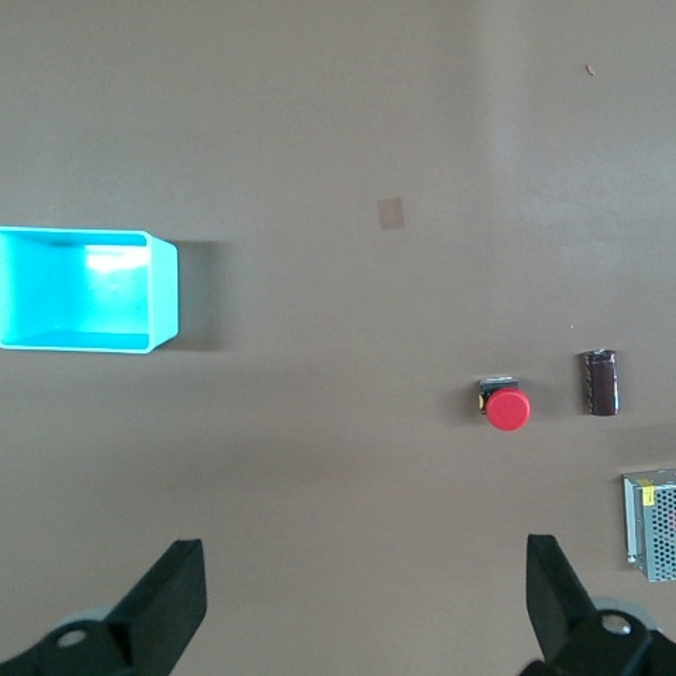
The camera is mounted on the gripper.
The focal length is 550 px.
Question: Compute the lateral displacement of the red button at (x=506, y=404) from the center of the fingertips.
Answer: 10.1 cm to the right

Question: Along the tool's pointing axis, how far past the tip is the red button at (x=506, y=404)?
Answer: 31.8 cm

